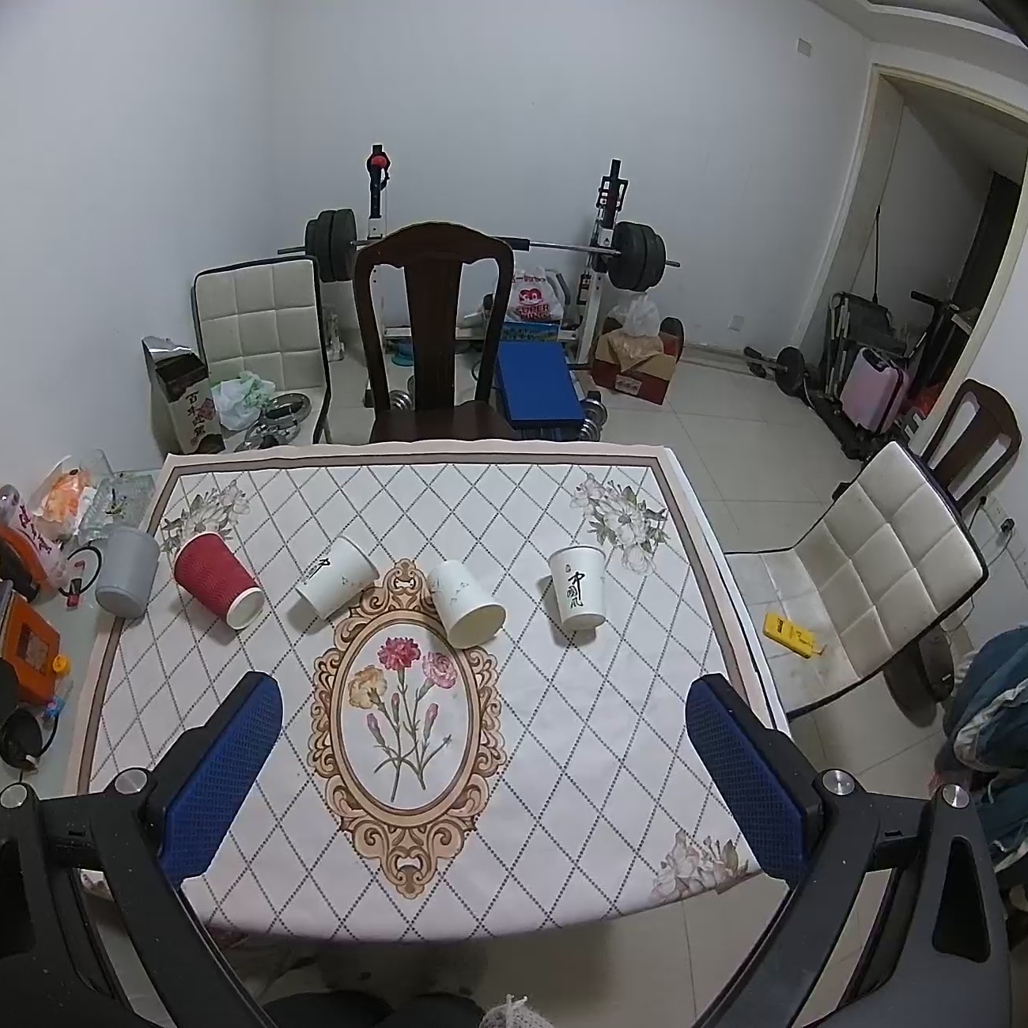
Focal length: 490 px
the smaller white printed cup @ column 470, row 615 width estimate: 0.06m
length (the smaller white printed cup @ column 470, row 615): 0.10m
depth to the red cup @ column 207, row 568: 0.54m
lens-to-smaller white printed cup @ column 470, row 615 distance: 0.54m
